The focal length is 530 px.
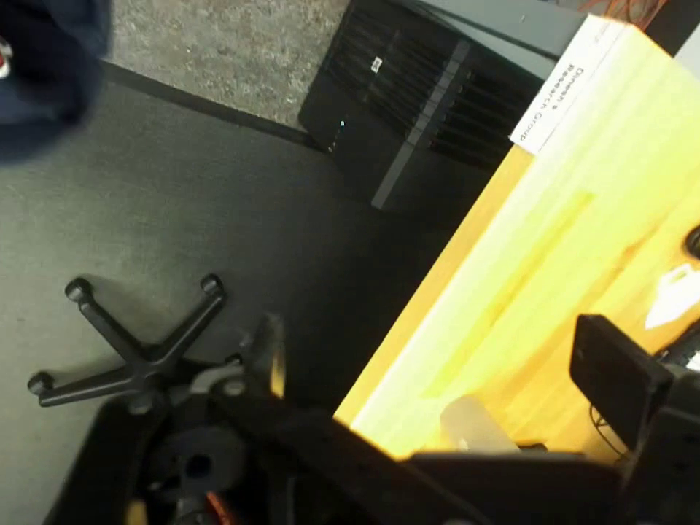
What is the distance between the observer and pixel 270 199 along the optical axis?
1.43m

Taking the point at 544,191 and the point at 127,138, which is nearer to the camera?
the point at 544,191

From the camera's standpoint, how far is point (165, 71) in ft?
3.79

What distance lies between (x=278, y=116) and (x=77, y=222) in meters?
0.55

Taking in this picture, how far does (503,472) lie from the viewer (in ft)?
0.31

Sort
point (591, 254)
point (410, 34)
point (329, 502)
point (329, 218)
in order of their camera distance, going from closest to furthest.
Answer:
point (329, 502), point (591, 254), point (410, 34), point (329, 218)

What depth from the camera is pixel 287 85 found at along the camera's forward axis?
4.199 ft

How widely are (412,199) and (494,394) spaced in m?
0.38

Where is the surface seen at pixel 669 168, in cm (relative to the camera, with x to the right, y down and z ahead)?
(41.9, -12.4, 72.6)

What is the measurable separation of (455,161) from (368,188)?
170 mm

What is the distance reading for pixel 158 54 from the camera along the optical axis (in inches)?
44.44

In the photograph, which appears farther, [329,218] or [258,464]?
[329,218]

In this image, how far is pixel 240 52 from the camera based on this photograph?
3.912ft

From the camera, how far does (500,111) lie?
995mm

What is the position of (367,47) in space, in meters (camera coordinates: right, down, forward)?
(0.035, -0.453, 1.128)

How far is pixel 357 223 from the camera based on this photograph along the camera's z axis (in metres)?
1.58

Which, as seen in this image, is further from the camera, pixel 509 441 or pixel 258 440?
pixel 509 441

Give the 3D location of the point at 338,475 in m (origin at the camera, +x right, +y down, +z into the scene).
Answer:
(-0.002, 0.033, 0.083)

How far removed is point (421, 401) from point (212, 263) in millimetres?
840

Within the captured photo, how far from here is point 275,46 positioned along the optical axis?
1.22 metres

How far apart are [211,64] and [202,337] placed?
2.618 feet

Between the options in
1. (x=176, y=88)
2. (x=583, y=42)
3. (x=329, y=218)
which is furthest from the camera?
(x=329, y=218)

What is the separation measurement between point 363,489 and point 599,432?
1.17m
